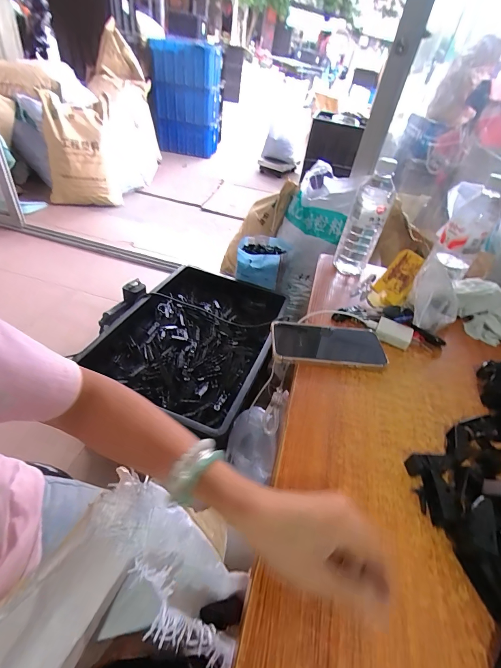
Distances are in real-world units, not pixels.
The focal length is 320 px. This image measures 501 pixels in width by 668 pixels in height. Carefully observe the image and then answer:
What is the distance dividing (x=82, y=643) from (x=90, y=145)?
2.299 metres

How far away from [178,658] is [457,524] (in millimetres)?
462

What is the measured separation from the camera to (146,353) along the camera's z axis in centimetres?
87.9

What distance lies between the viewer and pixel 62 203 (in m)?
2.058

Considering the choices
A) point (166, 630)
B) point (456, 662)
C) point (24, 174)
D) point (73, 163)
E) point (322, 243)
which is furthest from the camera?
point (24, 174)

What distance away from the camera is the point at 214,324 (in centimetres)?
100.3

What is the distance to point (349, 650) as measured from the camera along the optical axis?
0.762 ft

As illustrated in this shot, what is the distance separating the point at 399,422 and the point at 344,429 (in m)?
0.079

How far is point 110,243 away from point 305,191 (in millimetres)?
1128

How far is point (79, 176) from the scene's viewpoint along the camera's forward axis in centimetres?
195.6

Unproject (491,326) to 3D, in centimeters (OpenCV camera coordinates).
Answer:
(42.1, -1.4, 55.7)

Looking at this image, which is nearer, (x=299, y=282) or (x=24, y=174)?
(x=299, y=282)

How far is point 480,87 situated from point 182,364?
2306 millimetres

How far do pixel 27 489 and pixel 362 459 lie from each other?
37.2 cm

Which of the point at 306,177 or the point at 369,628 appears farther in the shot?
the point at 306,177

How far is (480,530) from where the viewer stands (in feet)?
0.885

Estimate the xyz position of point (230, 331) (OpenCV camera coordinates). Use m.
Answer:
(-0.061, -0.008, 0.987)

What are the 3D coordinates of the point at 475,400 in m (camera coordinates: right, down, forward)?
(0.315, 0.093, 0.446)

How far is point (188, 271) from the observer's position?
1165 millimetres

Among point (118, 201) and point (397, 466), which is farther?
point (118, 201)

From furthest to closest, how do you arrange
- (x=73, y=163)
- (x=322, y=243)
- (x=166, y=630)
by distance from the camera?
(x=73, y=163) > (x=322, y=243) > (x=166, y=630)

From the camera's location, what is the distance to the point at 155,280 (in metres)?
1.675

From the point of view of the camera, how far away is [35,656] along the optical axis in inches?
10.15
